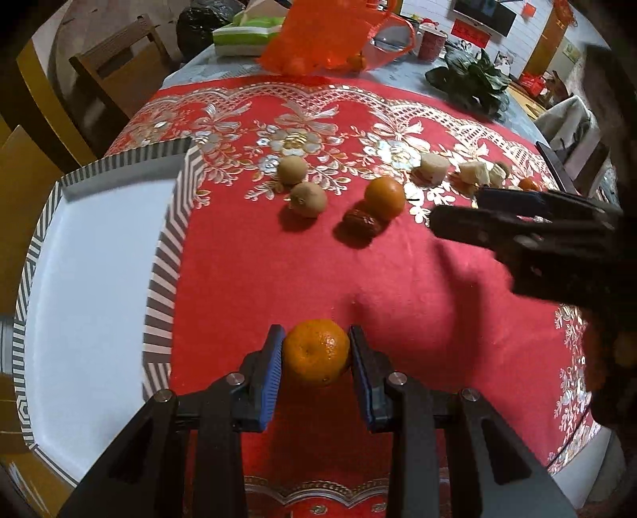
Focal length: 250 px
| the tray at <163, 279> / the loose orange at <384, 198> distance | 164 millimetres |
| Euclidean distance the spot at <474, 314> to the red tablecloth at <318, 275> | 132 millimetres |
| the tray at <163, 279> distance from lens | 139 millimetres |
| Euclidean distance the tangerine at <316, 352> to the dark red date at <362, 224> | 104 millimetres |
